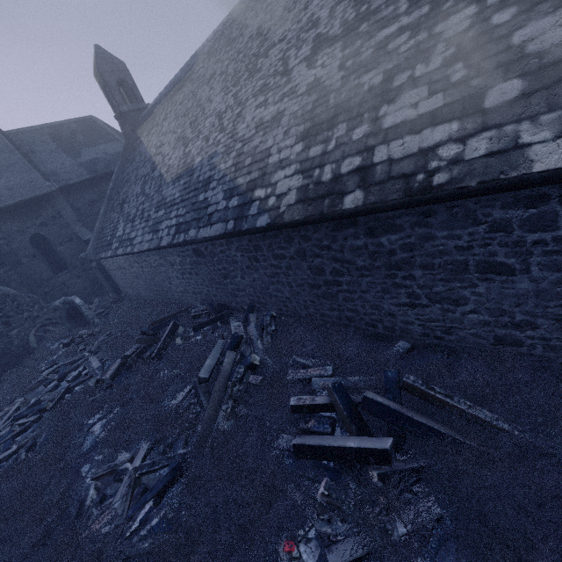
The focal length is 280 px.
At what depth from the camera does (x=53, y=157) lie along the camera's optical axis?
718 inches

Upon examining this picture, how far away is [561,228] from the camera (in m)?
2.97

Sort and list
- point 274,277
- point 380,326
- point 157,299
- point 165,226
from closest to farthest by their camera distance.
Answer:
point 380,326 → point 274,277 → point 165,226 → point 157,299

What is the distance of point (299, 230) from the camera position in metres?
5.33

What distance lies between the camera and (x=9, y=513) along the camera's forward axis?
4781 millimetres

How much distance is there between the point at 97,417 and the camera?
23.1ft

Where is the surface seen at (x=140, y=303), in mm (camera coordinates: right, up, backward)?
(-6795, -1086, -13633)

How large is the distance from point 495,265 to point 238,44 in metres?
10.4

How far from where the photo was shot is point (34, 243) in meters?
16.6

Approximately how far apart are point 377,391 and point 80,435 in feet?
22.1

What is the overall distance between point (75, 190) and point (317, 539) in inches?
860

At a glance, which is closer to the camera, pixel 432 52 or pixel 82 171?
pixel 432 52

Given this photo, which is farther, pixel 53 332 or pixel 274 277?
pixel 53 332

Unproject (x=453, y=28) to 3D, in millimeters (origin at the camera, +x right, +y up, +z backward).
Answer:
(2322, 3397, -3781)

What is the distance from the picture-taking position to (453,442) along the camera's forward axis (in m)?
3.28

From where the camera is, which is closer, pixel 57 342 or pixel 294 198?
pixel 294 198

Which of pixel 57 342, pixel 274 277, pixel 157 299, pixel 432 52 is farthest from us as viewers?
pixel 57 342

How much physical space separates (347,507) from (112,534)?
3.23m

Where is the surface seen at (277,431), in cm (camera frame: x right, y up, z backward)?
(-5, -241, -449)

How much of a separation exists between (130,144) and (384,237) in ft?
60.1

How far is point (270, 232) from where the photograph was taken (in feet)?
19.3

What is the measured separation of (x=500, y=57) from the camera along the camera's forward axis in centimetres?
323

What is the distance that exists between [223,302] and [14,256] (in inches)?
584
